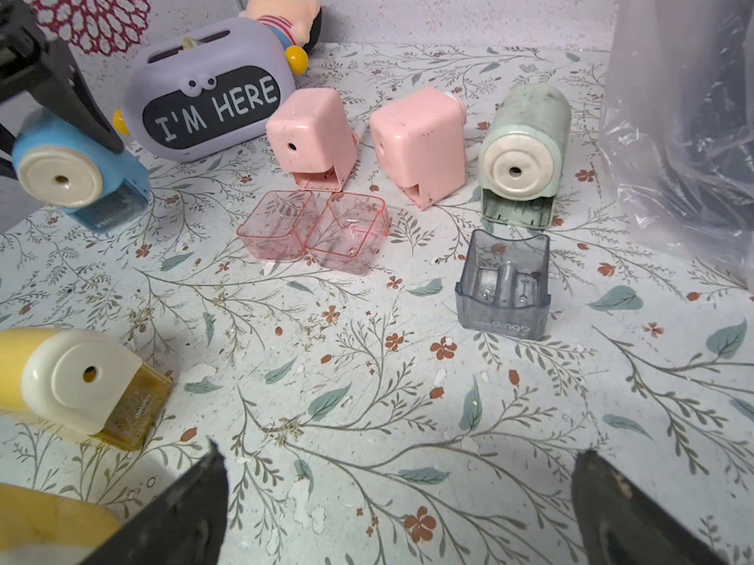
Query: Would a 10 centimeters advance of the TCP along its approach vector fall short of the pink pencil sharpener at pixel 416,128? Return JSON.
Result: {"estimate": true}
